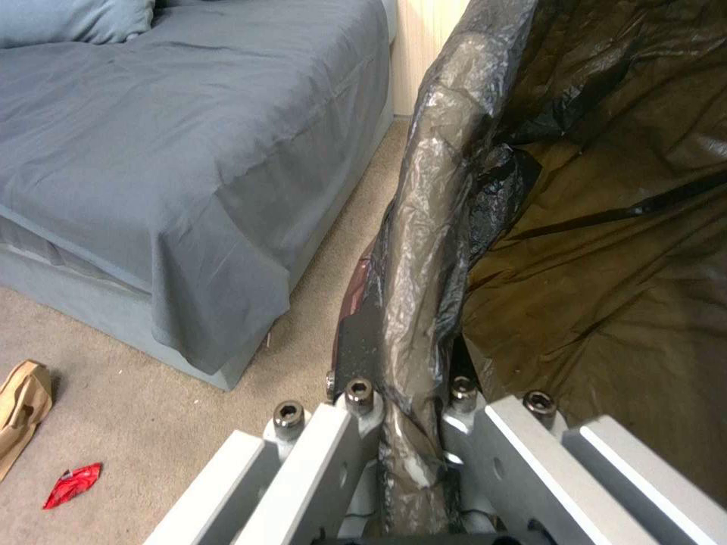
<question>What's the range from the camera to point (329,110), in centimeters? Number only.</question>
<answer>59.7</answer>
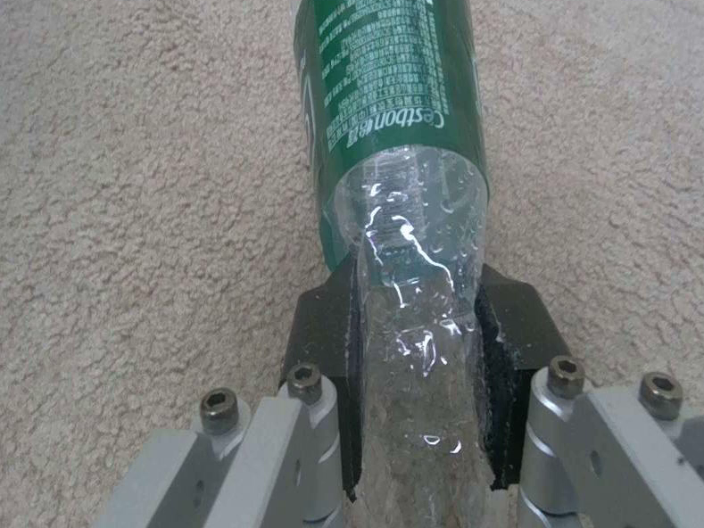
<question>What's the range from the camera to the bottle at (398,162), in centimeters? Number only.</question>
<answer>11.4</answer>
